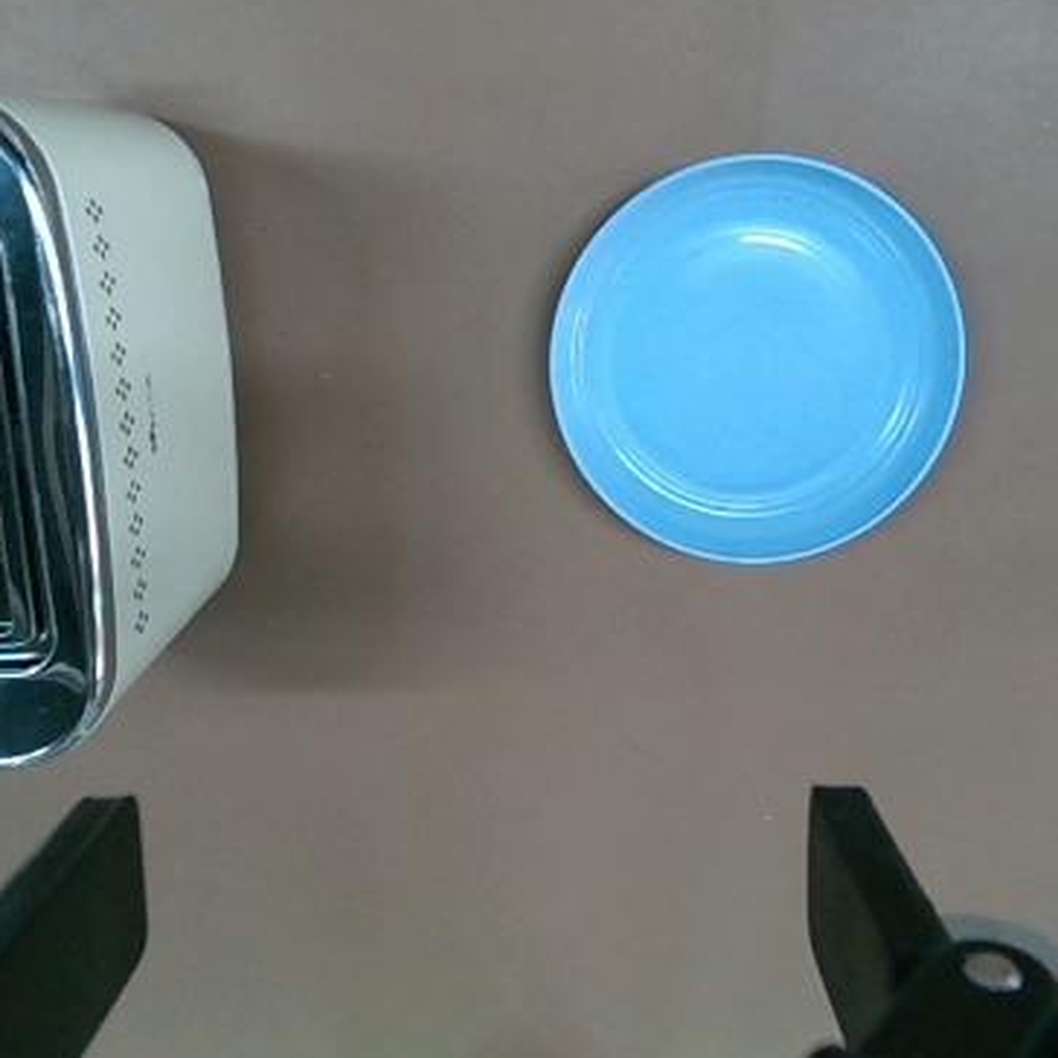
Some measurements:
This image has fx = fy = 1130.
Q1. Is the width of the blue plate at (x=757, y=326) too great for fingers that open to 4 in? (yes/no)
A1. yes

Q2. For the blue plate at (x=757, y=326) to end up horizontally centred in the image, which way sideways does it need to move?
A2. left

